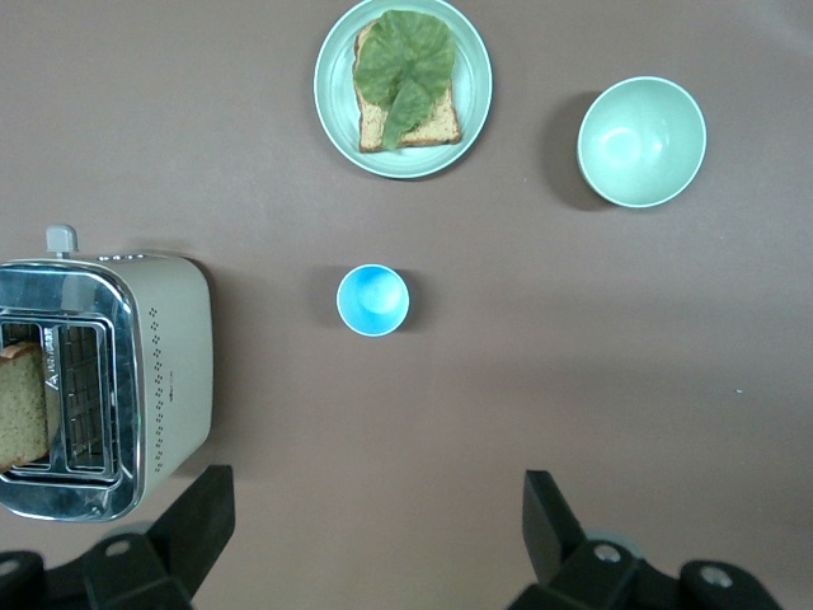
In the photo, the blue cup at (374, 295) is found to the left of the gripper.
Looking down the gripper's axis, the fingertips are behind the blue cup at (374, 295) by 43.7 centimetres.
